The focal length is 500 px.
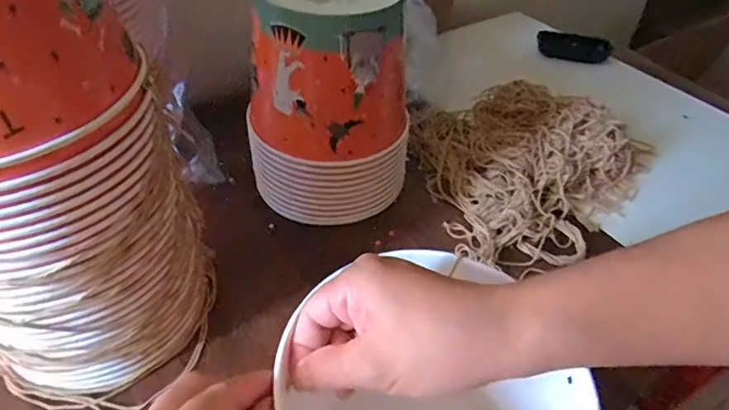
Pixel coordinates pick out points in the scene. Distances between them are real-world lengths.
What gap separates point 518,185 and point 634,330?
31.8 cm

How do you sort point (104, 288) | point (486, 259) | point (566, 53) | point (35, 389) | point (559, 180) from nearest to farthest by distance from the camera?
point (104, 288), point (35, 389), point (486, 259), point (559, 180), point (566, 53)

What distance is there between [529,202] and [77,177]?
40.7cm

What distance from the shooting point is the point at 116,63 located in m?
0.28

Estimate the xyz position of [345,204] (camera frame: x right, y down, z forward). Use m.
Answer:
(-0.019, 0.000, 0.505)

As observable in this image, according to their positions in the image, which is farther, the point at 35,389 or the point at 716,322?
the point at 35,389

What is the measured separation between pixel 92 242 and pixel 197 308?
0.14 m

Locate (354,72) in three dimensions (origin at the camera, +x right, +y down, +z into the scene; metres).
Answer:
(-0.008, -0.109, 0.416)

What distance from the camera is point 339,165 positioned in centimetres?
46.9

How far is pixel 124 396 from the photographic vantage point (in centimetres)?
38.2

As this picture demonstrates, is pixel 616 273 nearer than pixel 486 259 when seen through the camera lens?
Yes

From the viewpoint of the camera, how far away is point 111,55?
0.28 meters

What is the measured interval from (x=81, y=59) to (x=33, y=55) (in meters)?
0.02

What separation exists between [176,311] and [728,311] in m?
0.35

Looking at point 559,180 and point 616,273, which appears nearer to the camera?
point 616,273

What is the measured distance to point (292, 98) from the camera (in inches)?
16.93

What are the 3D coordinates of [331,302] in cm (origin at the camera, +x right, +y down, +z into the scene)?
(-1.7, 4.9, 25.6)

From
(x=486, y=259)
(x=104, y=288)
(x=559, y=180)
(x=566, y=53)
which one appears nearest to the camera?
(x=104, y=288)

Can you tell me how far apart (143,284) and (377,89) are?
0.24 m

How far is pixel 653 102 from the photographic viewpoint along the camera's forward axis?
0.80m

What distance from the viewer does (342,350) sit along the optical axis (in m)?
0.24

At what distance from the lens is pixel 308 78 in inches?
16.34

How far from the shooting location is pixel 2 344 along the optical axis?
0.34 meters
